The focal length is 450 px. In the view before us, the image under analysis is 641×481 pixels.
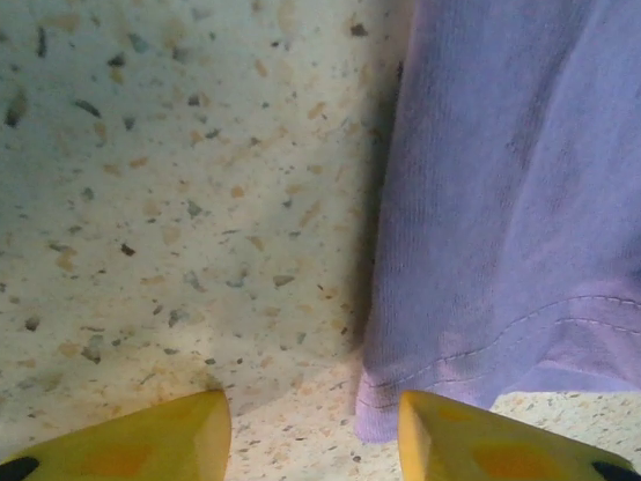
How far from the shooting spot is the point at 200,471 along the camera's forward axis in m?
0.072

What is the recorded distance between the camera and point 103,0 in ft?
0.156

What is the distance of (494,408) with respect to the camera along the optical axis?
13.0 cm

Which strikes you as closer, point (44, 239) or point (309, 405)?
point (44, 239)

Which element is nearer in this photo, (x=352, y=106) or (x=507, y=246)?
(x=352, y=106)

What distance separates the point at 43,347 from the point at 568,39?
93 millimetres

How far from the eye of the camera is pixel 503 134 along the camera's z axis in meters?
0.071

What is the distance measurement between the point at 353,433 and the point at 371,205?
0.067 m

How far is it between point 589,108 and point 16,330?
0.098 metres

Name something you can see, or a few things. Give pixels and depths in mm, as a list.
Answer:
- lavender t-shirt (515, 202): 82 mm
- speckled table (111, 202): 60 mm

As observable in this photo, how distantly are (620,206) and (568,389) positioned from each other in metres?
0.062

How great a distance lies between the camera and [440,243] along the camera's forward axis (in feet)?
0.258

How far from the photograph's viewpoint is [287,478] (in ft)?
0.382

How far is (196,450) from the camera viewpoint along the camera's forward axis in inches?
2.72

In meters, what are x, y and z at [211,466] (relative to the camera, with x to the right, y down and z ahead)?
(-0.019, 0.040, 0.079)

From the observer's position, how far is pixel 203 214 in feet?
0.215

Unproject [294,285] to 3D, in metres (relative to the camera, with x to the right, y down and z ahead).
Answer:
(-0.005, 0.008, 0.079)
